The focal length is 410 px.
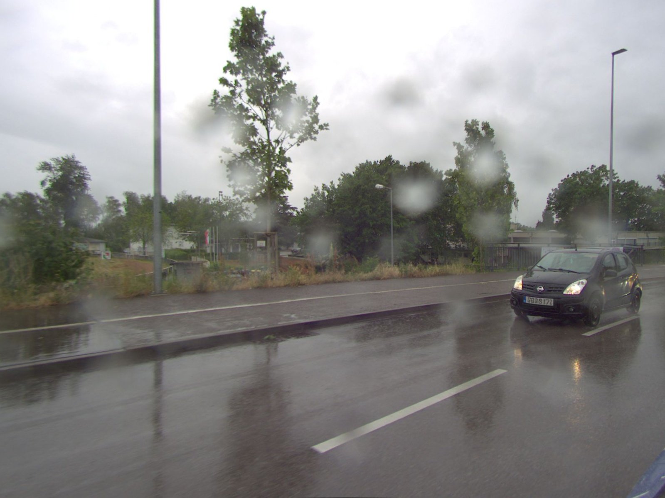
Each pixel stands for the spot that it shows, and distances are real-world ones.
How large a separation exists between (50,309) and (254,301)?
13.7ft

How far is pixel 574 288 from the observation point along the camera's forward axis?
7866 mm

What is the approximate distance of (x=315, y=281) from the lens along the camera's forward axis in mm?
13009

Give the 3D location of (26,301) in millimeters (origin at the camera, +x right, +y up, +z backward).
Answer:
(-6241, -1041, -8688)

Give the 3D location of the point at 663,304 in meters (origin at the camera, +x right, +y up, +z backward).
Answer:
(8.27, -1.34, -10.02)

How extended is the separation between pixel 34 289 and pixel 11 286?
1.75 feet

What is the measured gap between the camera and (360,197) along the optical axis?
4850 cm

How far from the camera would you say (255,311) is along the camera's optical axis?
27.6ft

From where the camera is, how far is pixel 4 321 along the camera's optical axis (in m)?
8.59

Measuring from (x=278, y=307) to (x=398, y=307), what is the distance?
264cm

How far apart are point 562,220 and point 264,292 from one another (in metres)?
74.4

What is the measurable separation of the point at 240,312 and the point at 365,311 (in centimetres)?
258

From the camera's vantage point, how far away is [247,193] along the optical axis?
1330 cm

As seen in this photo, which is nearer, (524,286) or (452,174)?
(524,286)

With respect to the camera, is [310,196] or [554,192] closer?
[310,196]

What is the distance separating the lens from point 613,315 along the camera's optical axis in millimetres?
8167

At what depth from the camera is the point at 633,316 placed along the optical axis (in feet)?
27.8

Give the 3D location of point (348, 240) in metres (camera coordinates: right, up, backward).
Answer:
(1.88, 0.97, -47.17)

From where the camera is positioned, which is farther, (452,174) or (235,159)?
(452,174)

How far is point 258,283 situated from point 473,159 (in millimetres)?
12235

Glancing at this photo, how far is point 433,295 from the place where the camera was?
11.0 metres

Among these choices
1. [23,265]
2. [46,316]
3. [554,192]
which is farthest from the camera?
[554,192]

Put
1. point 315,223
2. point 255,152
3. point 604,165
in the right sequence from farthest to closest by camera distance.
point 604,165 > point 315,223 > point 255,152
